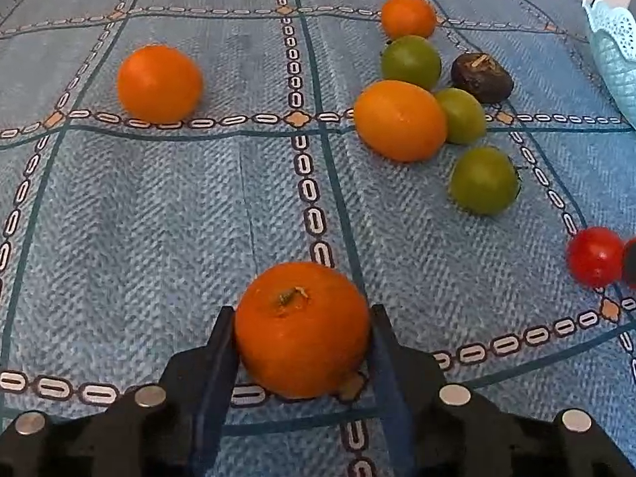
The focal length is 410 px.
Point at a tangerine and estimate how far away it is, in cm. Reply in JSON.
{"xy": [300, 315], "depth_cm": 10.0}
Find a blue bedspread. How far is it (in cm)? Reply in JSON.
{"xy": [2, 245], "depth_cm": 13.6}
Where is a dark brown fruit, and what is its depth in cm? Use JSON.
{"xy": [476, 72], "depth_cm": 21.9}
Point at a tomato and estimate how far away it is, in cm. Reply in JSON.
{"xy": [595, 251], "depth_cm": 14.1}
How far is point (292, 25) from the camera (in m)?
0.268
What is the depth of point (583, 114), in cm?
23.7
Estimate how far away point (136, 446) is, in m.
0.060
